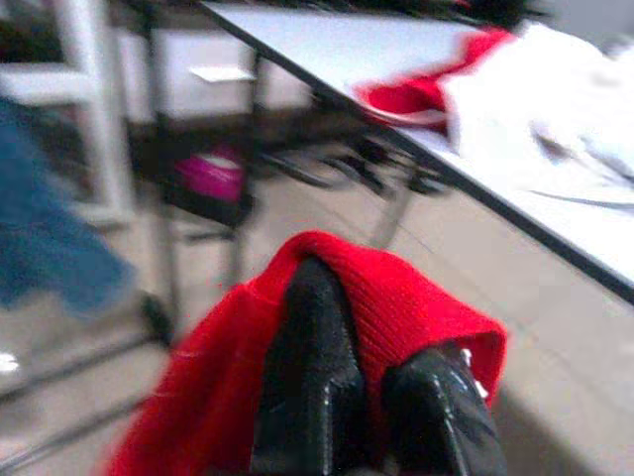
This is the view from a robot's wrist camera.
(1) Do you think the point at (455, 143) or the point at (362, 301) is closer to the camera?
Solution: The point at (362, 301).
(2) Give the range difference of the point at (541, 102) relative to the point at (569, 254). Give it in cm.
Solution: 8.8cm.
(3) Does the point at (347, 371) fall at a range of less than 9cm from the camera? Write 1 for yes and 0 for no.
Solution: 1
